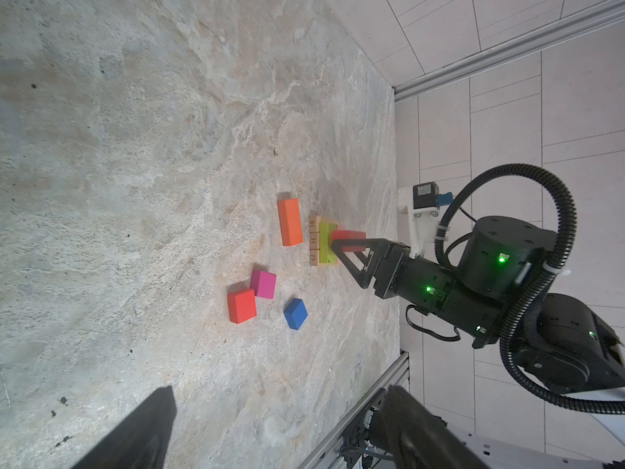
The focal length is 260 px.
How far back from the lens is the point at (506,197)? Close to 72.5 centimeters.
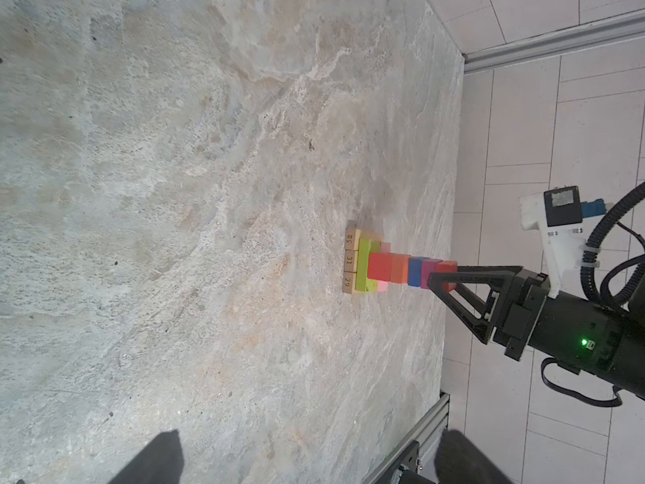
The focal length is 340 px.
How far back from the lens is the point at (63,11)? Close to 18.4 centimeters.
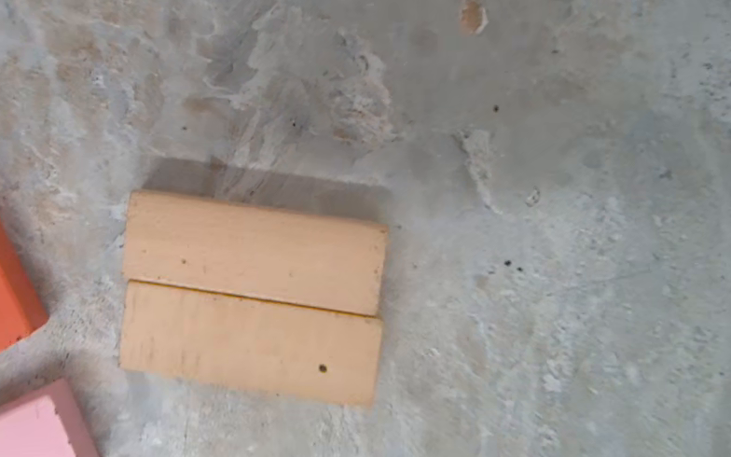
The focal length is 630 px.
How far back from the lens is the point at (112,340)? Close to 18.7 centimeters.
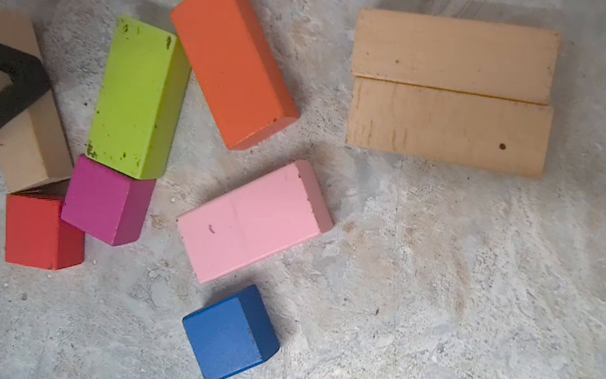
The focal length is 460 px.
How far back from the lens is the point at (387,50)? Close to 17.1 centimeters.
